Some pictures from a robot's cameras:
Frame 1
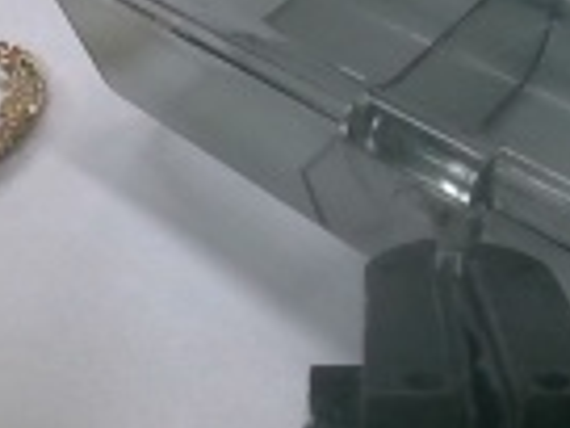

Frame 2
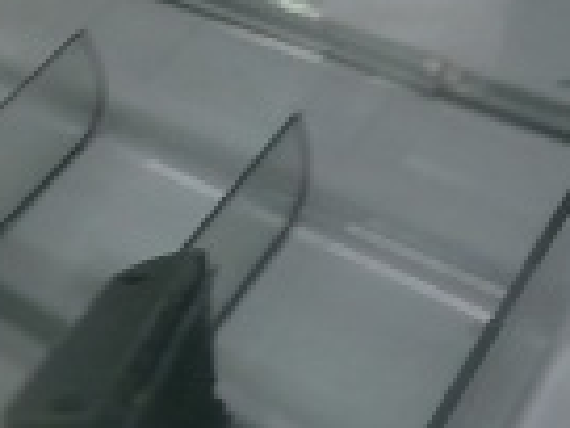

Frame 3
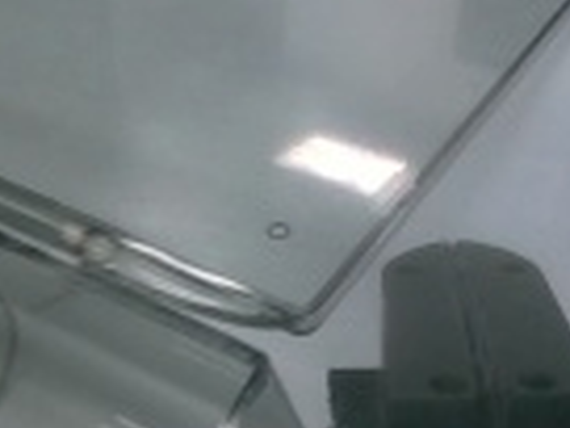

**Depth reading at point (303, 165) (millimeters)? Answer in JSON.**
{"answer_mm": 176}

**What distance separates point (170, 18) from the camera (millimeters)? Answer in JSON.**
{"answer_mm": 206}

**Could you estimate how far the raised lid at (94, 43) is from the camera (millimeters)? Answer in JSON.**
{"answer_mm": 206}

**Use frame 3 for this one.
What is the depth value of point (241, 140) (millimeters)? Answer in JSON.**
{"answer_mm": 183}

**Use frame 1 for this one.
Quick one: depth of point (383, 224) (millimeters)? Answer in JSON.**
{"answer_mm": 114}

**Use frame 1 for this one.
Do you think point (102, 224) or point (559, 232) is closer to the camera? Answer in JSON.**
{"answer": "point (559, 232)"}

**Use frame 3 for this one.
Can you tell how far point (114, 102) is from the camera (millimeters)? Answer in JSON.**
{"answer_mm": 195}

